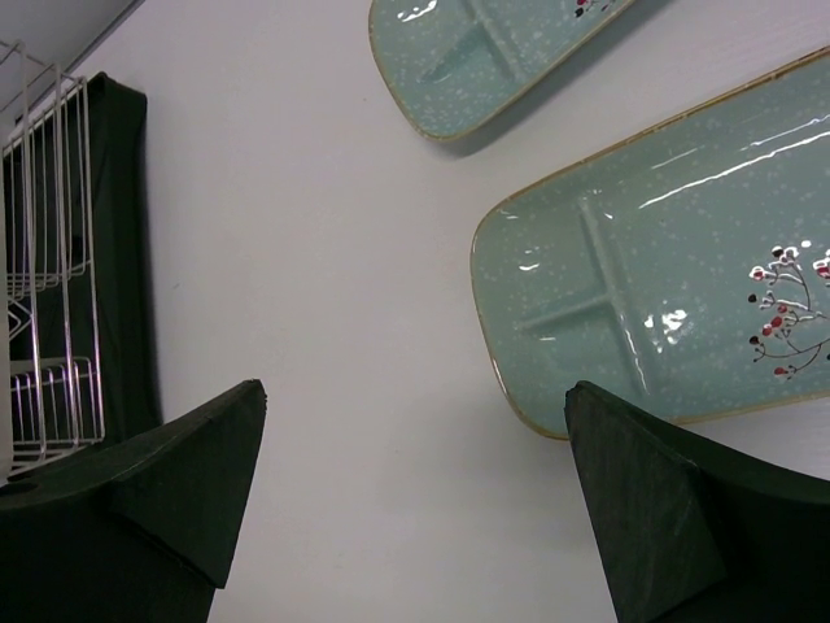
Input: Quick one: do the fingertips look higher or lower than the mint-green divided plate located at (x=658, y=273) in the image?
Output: lower
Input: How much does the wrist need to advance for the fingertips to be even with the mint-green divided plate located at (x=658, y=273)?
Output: 9.8 centimetres
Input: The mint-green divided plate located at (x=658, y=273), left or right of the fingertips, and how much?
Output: right: 11.9 centimetres
